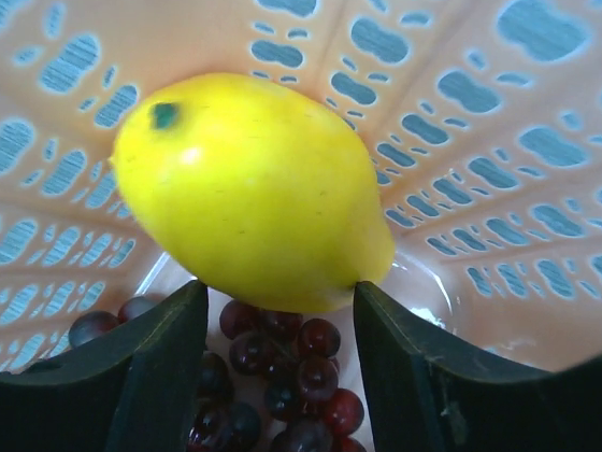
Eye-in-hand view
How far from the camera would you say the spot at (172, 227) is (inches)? 4.3 in.
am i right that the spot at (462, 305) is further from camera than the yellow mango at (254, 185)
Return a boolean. True
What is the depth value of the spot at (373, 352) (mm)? 116 mm.
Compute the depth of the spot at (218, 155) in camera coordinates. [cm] 10.1 cm.
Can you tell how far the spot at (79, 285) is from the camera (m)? 0.158 m.
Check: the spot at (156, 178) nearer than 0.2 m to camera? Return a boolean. True
